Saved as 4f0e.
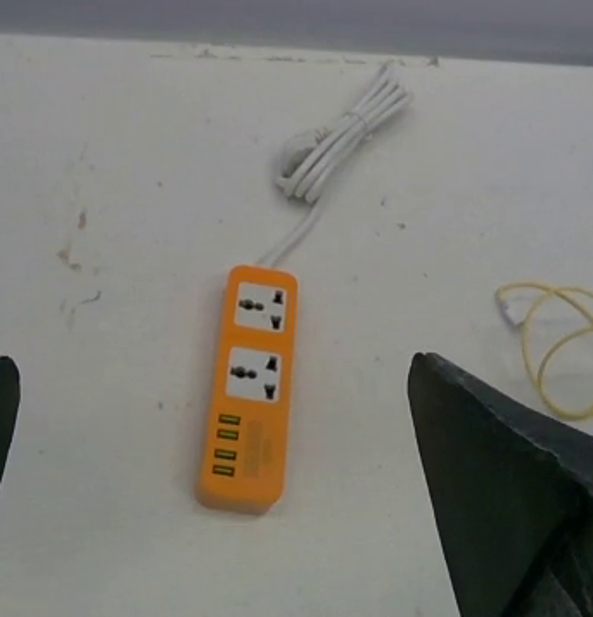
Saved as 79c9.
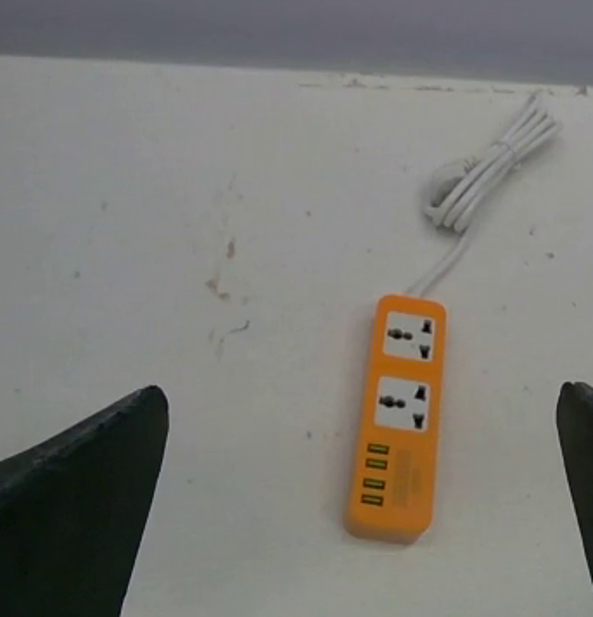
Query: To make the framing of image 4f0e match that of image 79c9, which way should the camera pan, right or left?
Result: Left
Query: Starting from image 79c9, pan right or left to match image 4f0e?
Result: Right
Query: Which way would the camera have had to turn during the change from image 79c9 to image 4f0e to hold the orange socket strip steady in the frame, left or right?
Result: Left
